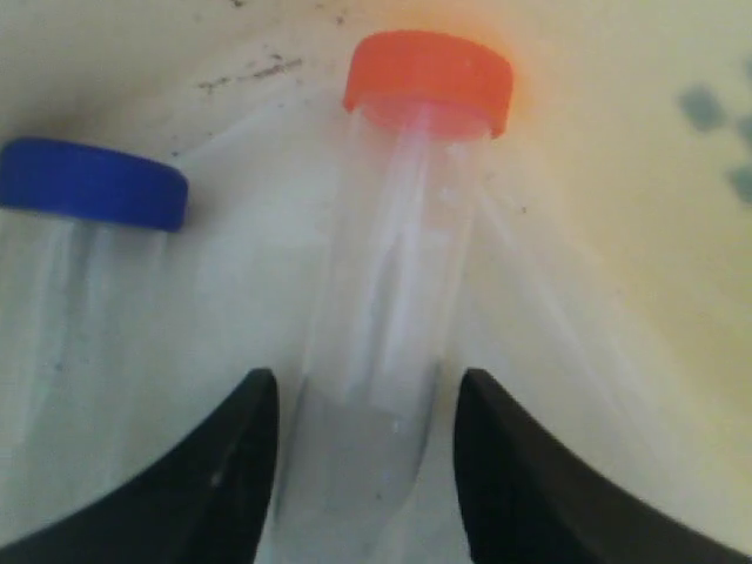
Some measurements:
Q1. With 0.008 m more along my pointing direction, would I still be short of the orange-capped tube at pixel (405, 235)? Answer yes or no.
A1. yes

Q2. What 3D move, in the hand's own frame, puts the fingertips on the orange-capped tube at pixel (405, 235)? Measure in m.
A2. right: 0.01 m, up: 0.03 m, forward: 0.02 m

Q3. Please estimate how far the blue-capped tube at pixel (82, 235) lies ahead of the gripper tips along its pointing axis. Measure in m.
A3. approx. 0.02 m

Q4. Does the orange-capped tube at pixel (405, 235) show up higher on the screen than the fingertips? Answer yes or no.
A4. yes

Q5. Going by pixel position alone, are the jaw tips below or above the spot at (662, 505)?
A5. above

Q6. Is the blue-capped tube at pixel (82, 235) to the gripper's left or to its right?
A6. left

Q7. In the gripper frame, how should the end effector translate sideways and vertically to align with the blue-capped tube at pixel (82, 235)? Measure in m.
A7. left: 0.06 m, up: 0.03 m

